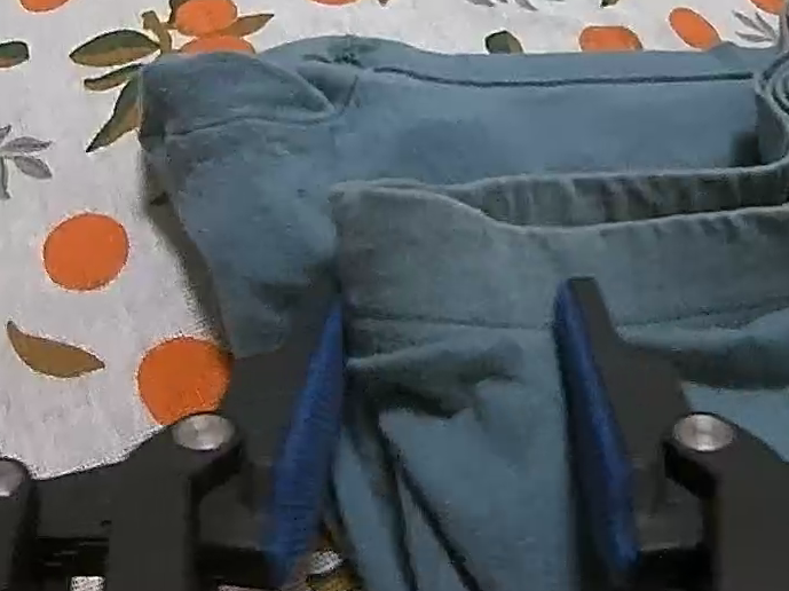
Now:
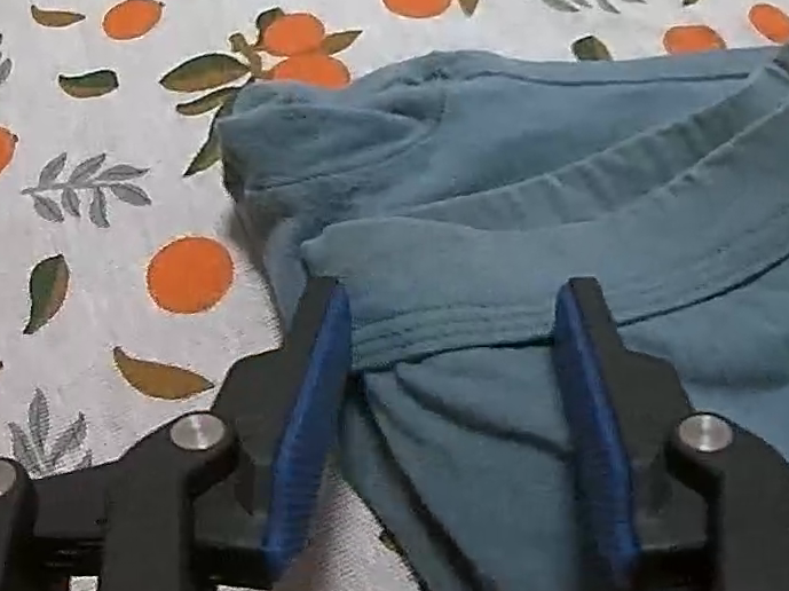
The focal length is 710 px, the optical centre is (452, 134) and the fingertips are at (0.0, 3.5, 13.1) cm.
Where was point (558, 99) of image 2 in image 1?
[473, 93]
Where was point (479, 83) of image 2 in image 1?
[388, 76]
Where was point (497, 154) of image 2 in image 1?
[410, 141]
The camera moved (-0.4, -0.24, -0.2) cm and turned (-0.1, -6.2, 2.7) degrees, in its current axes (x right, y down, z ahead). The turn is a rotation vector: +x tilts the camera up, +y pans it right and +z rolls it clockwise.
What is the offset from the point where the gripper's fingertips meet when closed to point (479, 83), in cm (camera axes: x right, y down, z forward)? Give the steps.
In image 1: (388, 76)
Lens distortion: small
Corrected for the turn = (388, 76) rotated by (0.1, 6.2, -2.7) degrees = (462, 76)
Disparity in x = 462 − 479 = -17 px
Pixels from centre = 462 − 452 = 10 px
Depth = (focal length × move right − pixels from centre × move ahead) ÷ disparity = (710 × (-0.4) − 10 × (-0.2)) ÷ (-17) = (-284 − (-2)) ÷ (-17) = -282 ÷ (-17) = 16.6 cm
Right of the camera = (x − centre x) × depth ÷ focal length = (479 − 452) × 16.6 ÷ 710 = 0.6 cm
Down from the camera = (y − centre y) × depth ÷ focal length = (83 − 134) × 16.6 ÷ 710 = -1.2 cm
From the fingertips = (right, down, depth) − fingertips = (0.6, -1.2, 16.6) − (0.0, 3.5, 13.1) = (0.6, -4.7, 3.5) cm
Would the fingertips close on that exact spot? no
